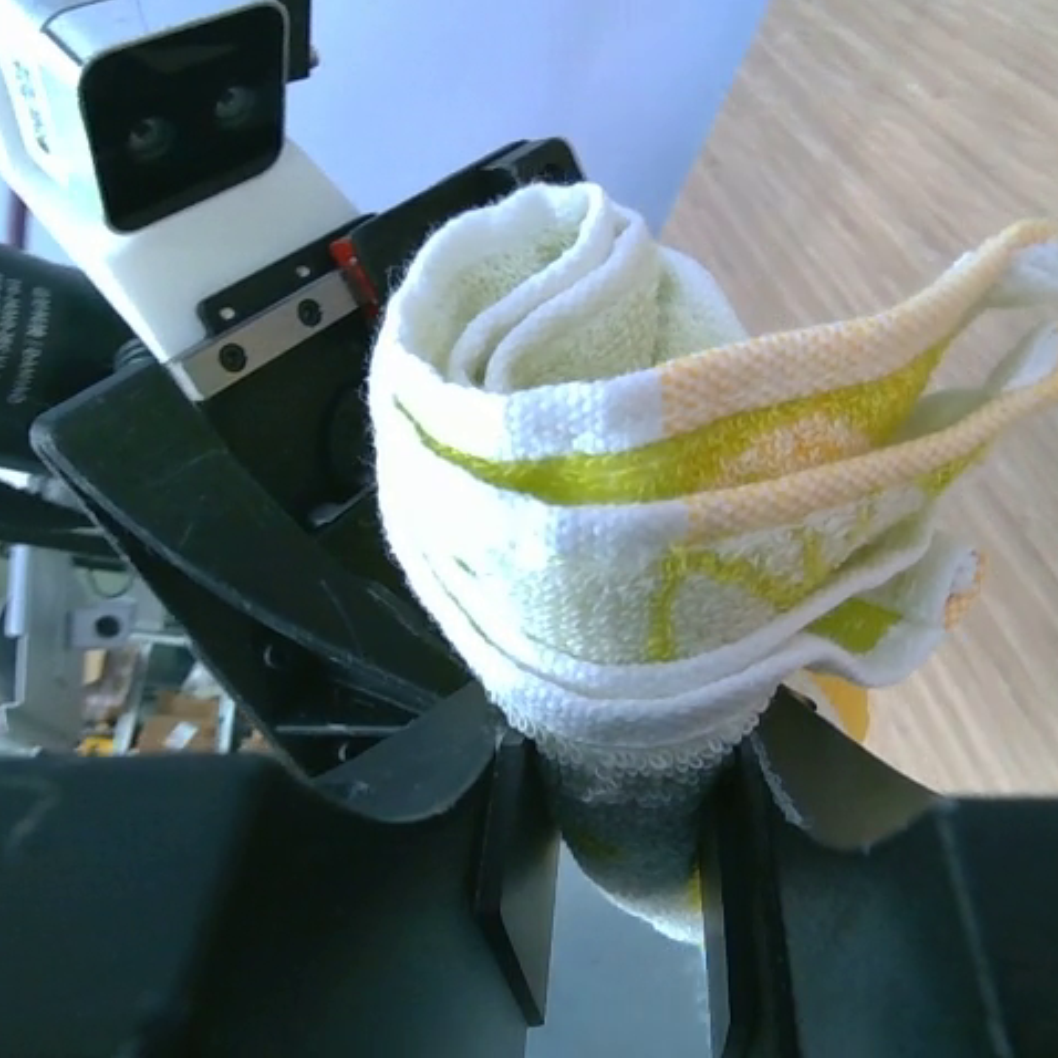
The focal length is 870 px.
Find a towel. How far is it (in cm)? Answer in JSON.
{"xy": [651, 510], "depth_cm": 7.6}
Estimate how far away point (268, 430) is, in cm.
18.3
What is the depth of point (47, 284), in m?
0.208
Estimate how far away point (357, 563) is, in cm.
18.6
